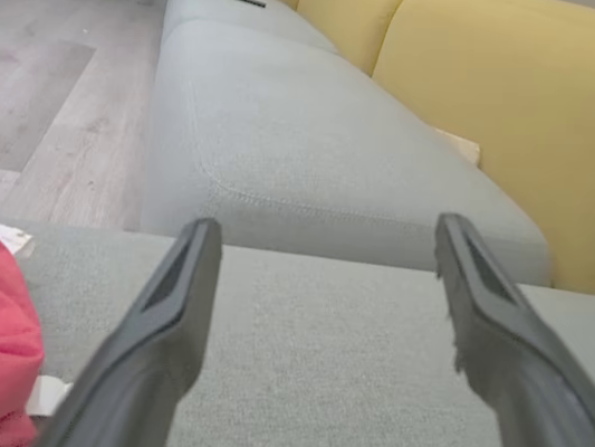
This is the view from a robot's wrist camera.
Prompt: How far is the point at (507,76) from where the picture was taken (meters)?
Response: Close to 1.039 m.

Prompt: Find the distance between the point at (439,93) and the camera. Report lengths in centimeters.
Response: 128.2 cm, roughly.

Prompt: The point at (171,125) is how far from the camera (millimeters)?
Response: It's roughly 854 mm from the lens.

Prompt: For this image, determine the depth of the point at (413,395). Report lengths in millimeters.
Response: The camera is 329 mm from the point at (413,395).

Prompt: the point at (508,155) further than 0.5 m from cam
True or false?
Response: true

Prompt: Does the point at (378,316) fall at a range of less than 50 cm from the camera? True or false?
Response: true

